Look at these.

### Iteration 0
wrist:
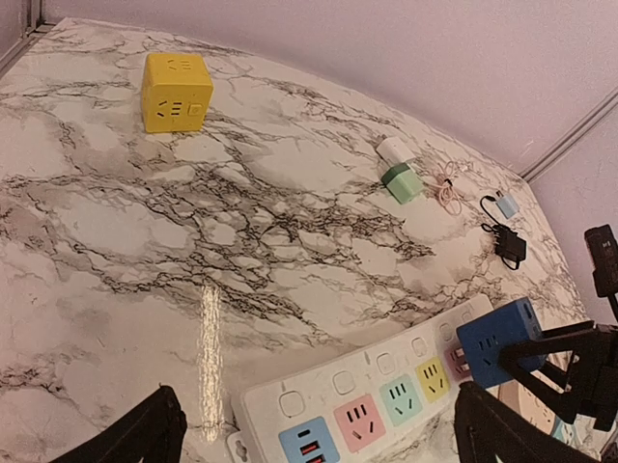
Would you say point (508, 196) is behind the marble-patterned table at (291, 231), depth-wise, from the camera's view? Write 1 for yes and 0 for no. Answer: 1

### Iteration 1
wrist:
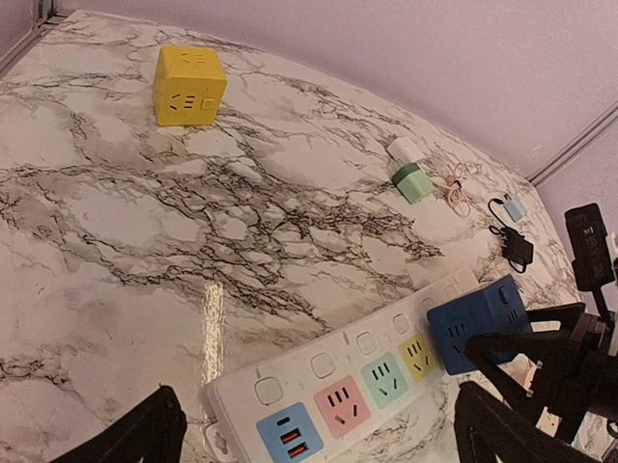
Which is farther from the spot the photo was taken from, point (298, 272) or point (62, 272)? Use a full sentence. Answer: Depth comparison of point (298, 272) and point (62, 272): the farther is point (298, 272).
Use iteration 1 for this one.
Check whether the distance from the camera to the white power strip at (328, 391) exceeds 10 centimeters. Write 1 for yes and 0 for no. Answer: 1
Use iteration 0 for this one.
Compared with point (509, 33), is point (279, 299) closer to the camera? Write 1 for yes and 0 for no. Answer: 1

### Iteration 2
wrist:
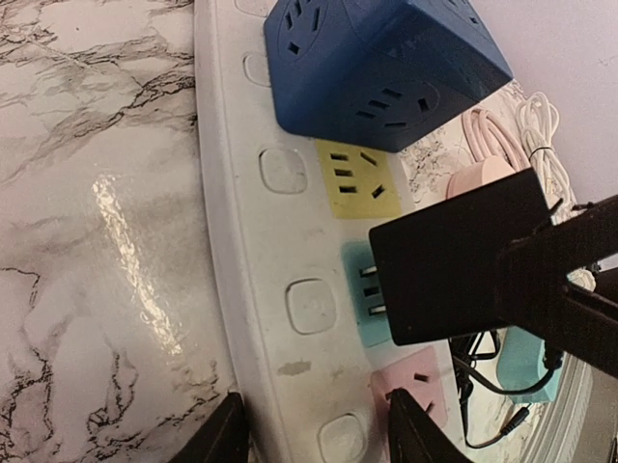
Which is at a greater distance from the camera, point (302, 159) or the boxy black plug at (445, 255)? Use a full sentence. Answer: From the camera's viewpoint, the farther of point (302, 159) and the boxy black plug at (445, 255) is point (302, 159).
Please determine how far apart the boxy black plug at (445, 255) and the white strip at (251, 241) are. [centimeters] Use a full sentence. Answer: The distance of the boxy black plug at (445, 255) from the white strip at (251, 241) is about 5.1 centimeters.
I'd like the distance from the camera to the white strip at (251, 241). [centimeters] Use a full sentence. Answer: The z-distance from the camera to the white strip at (251, 241) is 8.8 centimeters.
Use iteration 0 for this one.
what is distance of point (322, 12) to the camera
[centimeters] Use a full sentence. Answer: Looking through the camera, point (322, 12) is about 42.8 centimeters away.
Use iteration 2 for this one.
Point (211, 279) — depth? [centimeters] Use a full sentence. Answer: The estimated depth of point (211, 279) from the camera is 10.7 centimeters.
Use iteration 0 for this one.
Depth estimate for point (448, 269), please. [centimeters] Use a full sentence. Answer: Along the camera's viewing axis, point (448, 269) is 38.2 centimeters out.
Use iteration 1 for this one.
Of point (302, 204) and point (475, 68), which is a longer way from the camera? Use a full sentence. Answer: Of point (302, 204) and point (475, 68), the more distant from the viewpoint is point (475, 68).
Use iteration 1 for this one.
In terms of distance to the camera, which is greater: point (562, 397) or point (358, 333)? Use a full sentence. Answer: Between point (358, 333) and point (562, 397), the one that lies farther from the camera is point (358, 333).
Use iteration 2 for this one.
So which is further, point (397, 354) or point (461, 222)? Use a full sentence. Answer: Depth comparison of point (397, 354) and point (461, 222): the farther is point (397, 354).
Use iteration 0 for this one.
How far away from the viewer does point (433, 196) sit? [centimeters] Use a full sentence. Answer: Measured from the camera, point (433, 196) is 45.7 centimeters away.
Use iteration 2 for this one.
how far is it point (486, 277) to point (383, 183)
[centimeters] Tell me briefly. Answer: Straight-line distance, point (486, 277) to point (383, 183): 6.1 centimeters.
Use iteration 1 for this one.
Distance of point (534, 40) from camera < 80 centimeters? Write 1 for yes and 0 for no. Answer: 1
